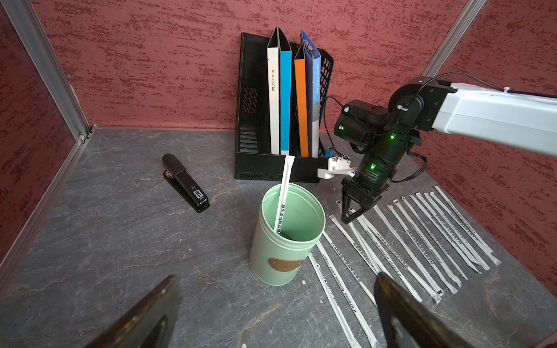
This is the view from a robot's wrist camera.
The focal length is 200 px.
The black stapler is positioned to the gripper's left.
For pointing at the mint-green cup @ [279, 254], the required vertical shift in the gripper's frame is down.
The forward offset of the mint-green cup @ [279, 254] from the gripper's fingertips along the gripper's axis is 15 centimetres.
